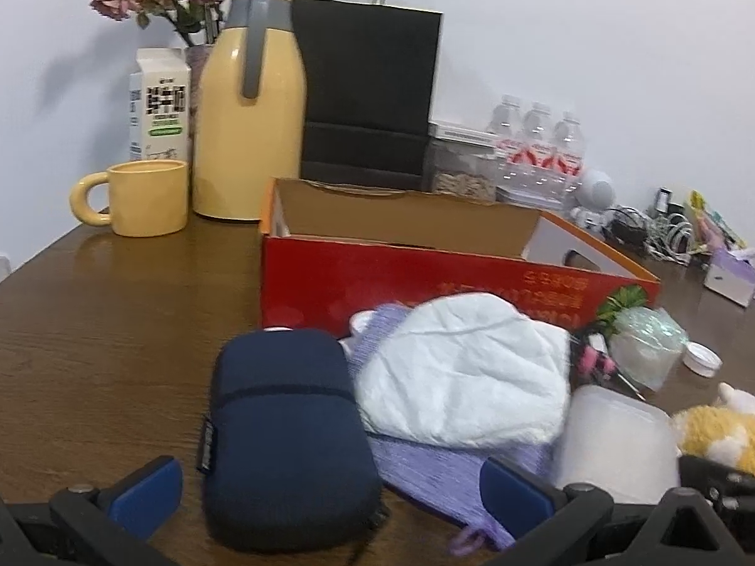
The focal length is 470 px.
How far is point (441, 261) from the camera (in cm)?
29.5
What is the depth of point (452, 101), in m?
0.723
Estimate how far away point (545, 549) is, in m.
0.070
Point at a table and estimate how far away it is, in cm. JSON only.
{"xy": [83, 364], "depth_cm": 26.6}
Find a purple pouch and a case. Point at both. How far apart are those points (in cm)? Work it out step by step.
Purple pouch: at (434, 470), depth ≈ 20.1 cm
Case: at (282, 445), depth ≈ 18.5 cm
Difference in the image plane ≈ 6.8 cm
Depth difference = 20.1 - 18.5 = 1.6 cm
Distance = sqrt(difference in the image plane^2 + depth difference^2) = sqrt(6.8^2 + 1.6^2) = 7.0 cm
